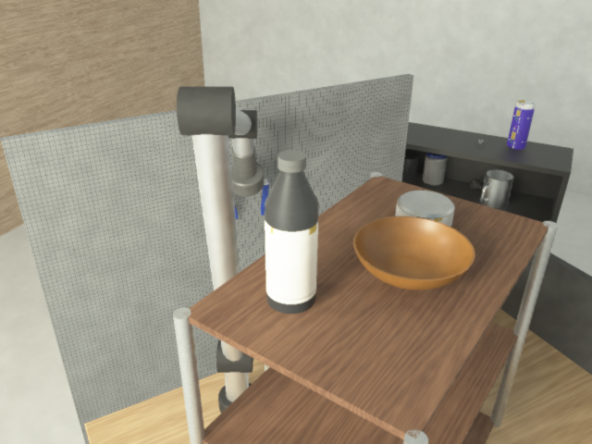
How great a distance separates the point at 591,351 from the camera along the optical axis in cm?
115.5

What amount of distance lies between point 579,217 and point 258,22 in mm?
2666

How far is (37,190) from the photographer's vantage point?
3.637ft

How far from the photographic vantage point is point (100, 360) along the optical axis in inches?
53.97

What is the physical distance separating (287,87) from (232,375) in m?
3.589

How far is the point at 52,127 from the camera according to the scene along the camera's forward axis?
333.4cm

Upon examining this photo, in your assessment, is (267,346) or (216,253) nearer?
(267,346)

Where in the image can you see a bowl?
(413, 252)

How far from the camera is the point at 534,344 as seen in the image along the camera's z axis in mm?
1249

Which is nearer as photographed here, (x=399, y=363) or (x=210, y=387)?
(x=399, y=363)

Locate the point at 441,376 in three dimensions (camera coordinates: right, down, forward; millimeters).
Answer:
(150, 159, 564)

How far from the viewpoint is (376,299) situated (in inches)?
26.52

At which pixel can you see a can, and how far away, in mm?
[425, 206], 808 mm

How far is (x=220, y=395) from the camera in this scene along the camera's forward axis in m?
1.067

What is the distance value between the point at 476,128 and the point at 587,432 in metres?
3.064

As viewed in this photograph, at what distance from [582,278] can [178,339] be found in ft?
2.869

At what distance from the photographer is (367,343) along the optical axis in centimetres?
60.5

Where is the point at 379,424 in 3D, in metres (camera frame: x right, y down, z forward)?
(0.079, 0.192, 0.519)

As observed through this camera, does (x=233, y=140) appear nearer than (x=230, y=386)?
No
